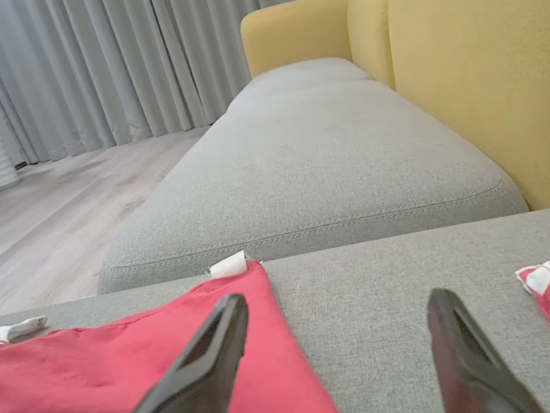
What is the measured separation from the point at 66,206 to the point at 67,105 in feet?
5.46

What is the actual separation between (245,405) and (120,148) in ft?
11.78

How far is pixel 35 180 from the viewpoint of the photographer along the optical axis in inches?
125.66

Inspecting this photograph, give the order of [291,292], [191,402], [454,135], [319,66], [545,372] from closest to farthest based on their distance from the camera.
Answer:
1. [191,402]
2. [545,372]
3. [291,292]
4. [454,135]
5. [319,66]

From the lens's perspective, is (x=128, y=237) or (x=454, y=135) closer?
(x=128, y=237)

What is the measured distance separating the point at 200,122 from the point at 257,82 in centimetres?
166.9

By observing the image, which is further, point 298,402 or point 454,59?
point 454,59

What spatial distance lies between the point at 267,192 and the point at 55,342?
0.35m

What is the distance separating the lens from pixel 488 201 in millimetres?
500

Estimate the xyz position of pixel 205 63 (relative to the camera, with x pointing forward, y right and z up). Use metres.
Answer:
(3.556, -0.498, 1.038)

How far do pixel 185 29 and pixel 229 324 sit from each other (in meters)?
3.67

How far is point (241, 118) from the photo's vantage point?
1.14 meters

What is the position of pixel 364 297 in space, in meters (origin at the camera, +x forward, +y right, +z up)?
(0.267, 0.055, -0.056)

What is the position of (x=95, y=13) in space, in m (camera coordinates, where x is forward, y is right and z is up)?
(3.479, -1.239, 1.333)

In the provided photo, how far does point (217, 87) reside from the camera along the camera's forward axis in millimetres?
3602

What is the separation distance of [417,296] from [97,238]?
1671 mm

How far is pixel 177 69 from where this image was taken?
3573 millimetres

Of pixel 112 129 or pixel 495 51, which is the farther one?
pixel 112 129

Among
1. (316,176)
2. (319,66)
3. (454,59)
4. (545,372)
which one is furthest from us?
(319,66)

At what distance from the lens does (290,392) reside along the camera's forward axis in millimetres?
187

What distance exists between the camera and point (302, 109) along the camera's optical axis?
1.05 meters

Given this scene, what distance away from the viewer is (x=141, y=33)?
3.51m

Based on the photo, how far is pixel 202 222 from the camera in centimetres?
56.8
